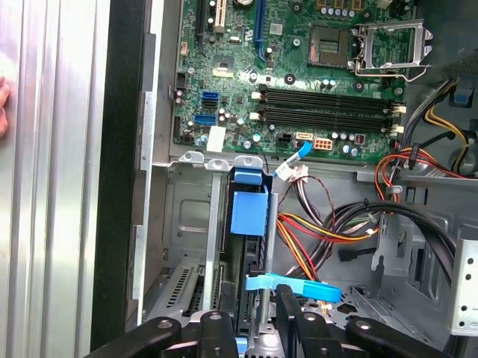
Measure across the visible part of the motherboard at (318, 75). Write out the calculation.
True size ≈ 24.2 cm
Edges: (177, 65), (404, 82)
Size in the image = √((404 - 177)² + (82 - 65)²) = 228 px
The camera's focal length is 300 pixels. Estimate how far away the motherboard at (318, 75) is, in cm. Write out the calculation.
Depth = focal length × true size / size in the image = 300 × 24.2 / 228 = 31.8 cm
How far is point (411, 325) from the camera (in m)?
0.273
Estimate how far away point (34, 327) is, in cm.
34.6
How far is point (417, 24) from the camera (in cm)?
29.0
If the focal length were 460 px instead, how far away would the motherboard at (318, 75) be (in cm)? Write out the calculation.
Depth = focal length × true size / size in the image = 460 × 24.2 / 228 = 48.8 cm
